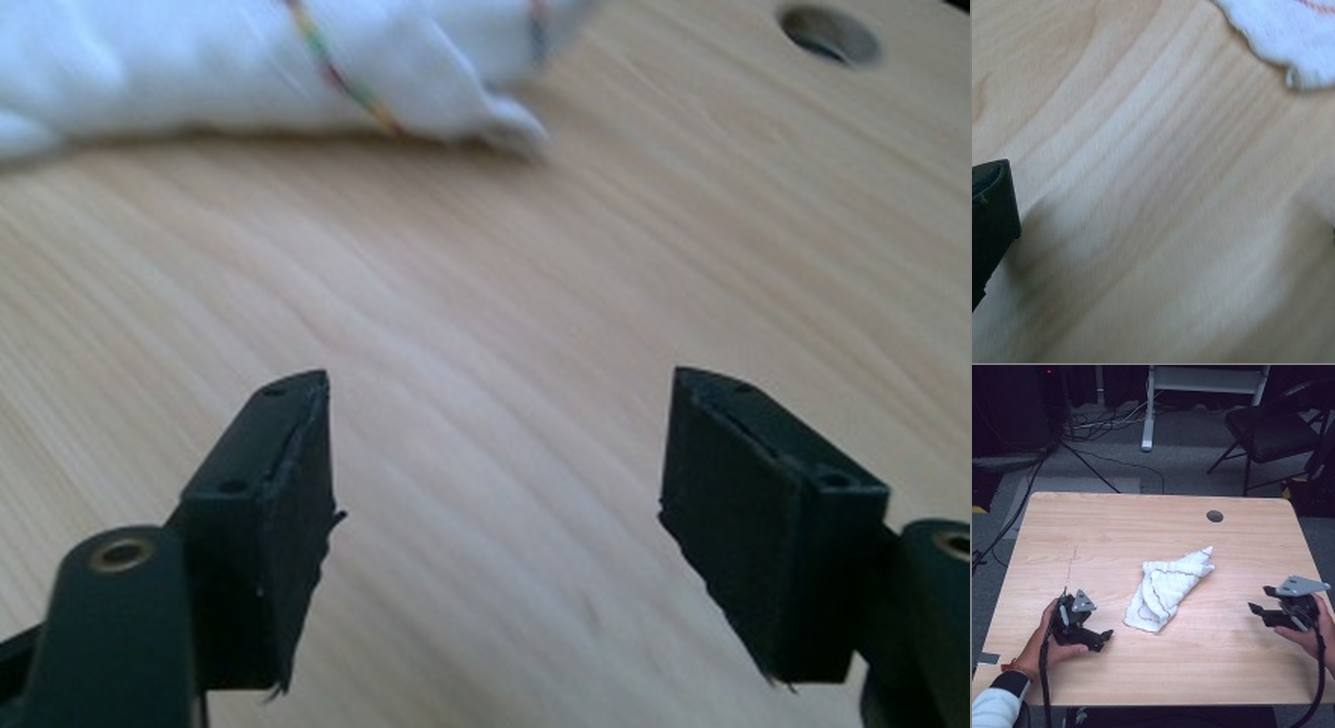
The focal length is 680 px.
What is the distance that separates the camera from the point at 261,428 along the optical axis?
3.19 inches

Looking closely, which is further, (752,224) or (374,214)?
(752,224)

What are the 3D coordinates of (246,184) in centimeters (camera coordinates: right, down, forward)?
(-7.5, -5.7, 21.1)

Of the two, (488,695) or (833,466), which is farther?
(488,695)

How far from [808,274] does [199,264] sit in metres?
0.195

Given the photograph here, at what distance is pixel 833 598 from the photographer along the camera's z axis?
2.87 inches

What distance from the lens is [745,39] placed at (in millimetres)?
313

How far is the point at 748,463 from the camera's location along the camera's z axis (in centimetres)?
8.0

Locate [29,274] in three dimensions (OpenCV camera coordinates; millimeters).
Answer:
(-124, -25, 178)

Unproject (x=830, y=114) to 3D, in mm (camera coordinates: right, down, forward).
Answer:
(142, -103, 291)

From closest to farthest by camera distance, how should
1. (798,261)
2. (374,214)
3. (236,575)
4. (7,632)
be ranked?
(236,575), (7,632), (374,214), (798,261)

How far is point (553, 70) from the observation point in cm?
27.3

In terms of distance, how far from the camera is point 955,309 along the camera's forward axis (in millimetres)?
240

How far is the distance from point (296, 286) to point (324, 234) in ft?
0.073

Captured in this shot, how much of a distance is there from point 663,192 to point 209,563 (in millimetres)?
215

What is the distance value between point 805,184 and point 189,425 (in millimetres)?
231

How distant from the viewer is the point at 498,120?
0.228 meters

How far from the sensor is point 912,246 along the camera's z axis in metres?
0.254

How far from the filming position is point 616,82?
0.276 metres

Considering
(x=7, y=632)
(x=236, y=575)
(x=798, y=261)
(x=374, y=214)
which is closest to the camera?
(x=236, y=575)

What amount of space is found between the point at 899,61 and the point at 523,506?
0.297 m

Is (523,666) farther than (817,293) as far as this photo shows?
No

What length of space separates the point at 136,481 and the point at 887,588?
5.81 inches
